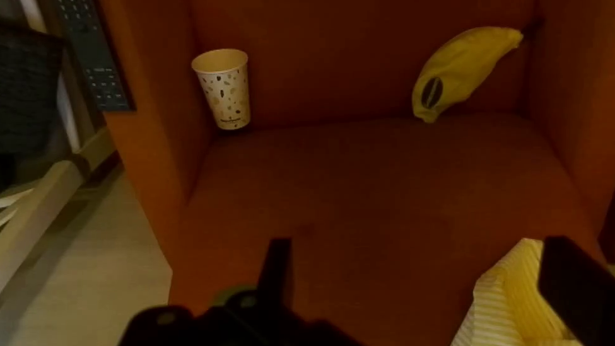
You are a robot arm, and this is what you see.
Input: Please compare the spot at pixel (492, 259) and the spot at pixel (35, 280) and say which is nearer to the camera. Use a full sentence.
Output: The nearer to the camera, of the spot at pixel (492, 259) and the spot at pixel (35, 280), is the spot at pixel (492, 259).
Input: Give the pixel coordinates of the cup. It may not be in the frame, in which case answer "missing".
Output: (228, 96)
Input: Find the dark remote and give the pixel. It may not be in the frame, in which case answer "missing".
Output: (90, 43)
